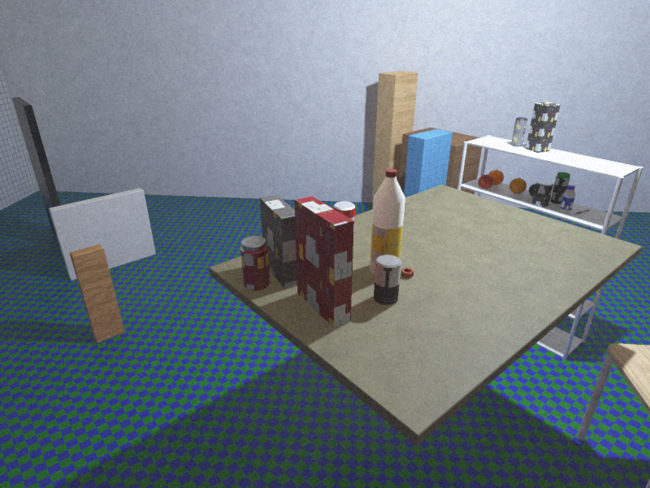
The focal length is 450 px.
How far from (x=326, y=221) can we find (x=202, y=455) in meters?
1.221

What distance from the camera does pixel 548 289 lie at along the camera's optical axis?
1264mm

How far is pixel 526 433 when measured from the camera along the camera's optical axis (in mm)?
1820

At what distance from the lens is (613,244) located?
1.512 m

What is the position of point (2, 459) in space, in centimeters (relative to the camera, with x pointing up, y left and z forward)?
(-82.3, 123.2, 170.8)

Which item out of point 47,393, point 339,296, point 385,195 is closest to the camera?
point 339,296

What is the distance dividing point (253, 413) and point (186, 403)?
0.306 m

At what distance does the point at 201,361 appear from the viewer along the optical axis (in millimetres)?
2196

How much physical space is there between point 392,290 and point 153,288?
80.63 inches

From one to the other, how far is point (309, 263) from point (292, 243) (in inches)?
4.28

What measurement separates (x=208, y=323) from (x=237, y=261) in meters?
1.190

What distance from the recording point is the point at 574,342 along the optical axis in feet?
7.581

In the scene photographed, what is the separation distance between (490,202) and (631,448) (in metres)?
1.108

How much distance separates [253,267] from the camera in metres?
1.215

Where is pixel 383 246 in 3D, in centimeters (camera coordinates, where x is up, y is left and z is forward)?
(-0.6, -16.8, 128.0)

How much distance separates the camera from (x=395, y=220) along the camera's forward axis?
4.081ft

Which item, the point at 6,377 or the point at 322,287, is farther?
the point at 6,377

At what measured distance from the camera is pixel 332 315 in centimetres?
109.3

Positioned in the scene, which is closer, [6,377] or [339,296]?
[339,296]

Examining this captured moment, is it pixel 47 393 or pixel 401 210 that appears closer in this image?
pixel 401 210

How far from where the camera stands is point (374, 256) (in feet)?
4.314

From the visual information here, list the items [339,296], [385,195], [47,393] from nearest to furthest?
[339,296]
[385,195]
[47,393]

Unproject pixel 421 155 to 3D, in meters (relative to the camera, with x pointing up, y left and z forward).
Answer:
(0.539, -0.589, 2.737)
